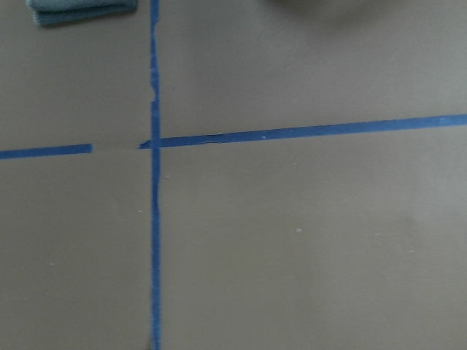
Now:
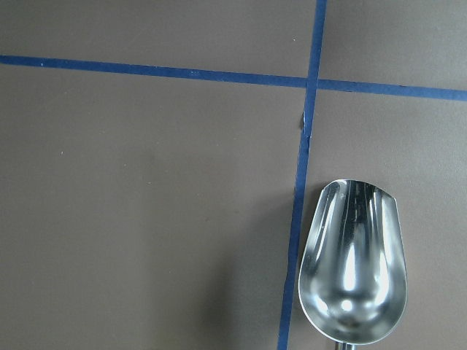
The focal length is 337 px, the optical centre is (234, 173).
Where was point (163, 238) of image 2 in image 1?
[440, 315]
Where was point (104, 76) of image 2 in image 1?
[337, 139]
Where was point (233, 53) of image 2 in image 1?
out of view
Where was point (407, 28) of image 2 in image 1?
out of view
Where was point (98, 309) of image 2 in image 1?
out of view
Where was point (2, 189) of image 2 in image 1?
[233, 280]
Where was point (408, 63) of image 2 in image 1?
out of view
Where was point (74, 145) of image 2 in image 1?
[312, 219]
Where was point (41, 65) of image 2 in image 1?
[263, 138]
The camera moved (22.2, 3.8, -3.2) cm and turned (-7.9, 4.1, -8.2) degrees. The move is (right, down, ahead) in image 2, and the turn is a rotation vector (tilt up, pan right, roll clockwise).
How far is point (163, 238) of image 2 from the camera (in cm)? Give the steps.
In image 1: (440, 315)
Lens distortion: small
Without the rotation = (440, 315) rotated by (7.9, -4.1, 8.2) degrees = (382, 282)
Parallax in x = 382 - 163 = 219 px
Pixels from centre = 382 - 234 = 148 px
Depth = (focal length * move right - pixels from centre * move ahead) / parallax = (337 * 22.2 - 148 * (-3.2)) / 219 = (7481.4 - (-473.6)) / 219 = 7955 / 219 = 36.3 cm
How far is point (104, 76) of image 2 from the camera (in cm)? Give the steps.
In image 1: (337, 139)
Lens distortion: small
Without the rotation = (337, 139) rotated by (7.9, -4.1, 8.2) degrees = (320, 106)
Parallax in x = 320 - 104 = 216 px
Pixels from centre = 320 - 234 = 86 px
Depth = (focal length * move right - pixels from centre * move ahead) / parallax = (337 * 22.2 - 86 * (-3.2)) / 216 = (7481.4 - (-275.2)) / 216 = 7756.6 / 216 = 35.9 cm
